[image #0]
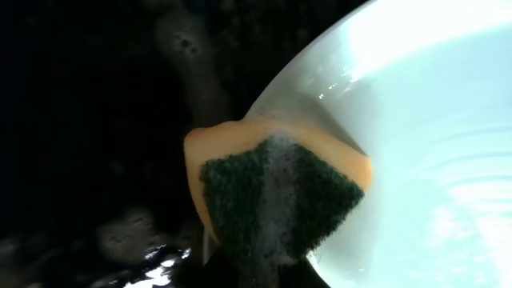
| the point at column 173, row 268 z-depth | 96 millimeters |
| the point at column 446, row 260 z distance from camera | 123 millimeters |
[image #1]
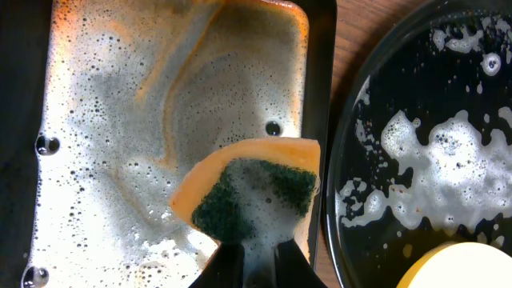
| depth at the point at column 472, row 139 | 239 millimeters |
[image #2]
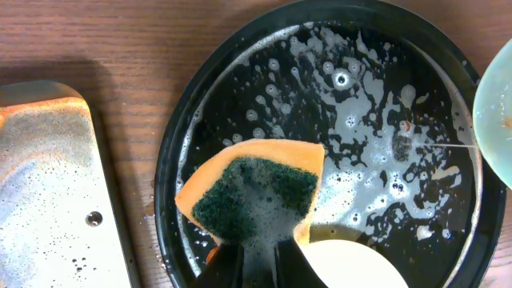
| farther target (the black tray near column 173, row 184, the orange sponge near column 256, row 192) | the black tray |
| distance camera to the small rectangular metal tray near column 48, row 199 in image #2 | 196 millimeters |
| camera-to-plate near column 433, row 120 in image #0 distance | 107 millimeters |
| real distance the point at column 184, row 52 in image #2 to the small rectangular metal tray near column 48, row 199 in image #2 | 158 millimeters |
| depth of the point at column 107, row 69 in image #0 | 78 millimeters |
